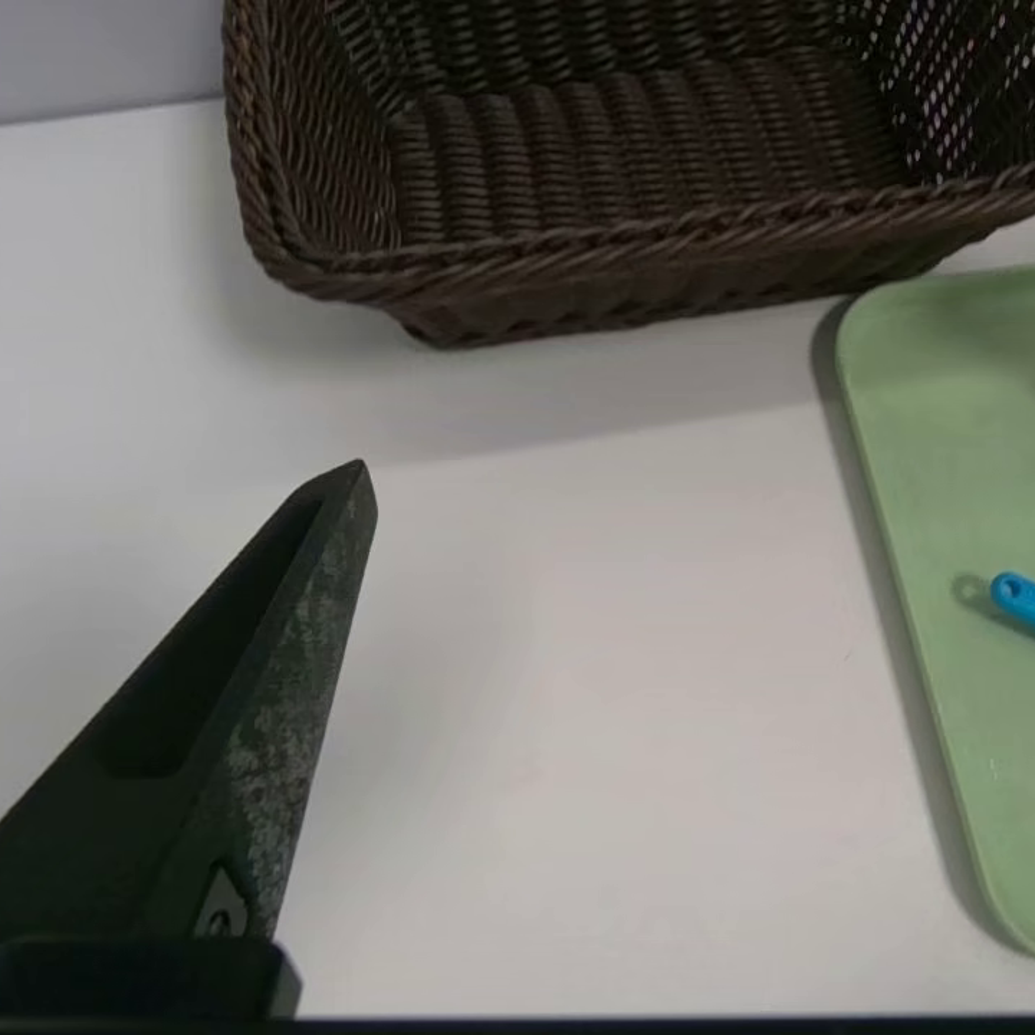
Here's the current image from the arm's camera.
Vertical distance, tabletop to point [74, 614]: 0.0 in.
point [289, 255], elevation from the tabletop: 4.0 in.
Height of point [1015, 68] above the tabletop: 3.1 in.
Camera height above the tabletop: 13.3 in.
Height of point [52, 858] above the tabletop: 10.6 in.
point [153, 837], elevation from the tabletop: 10.5 in.
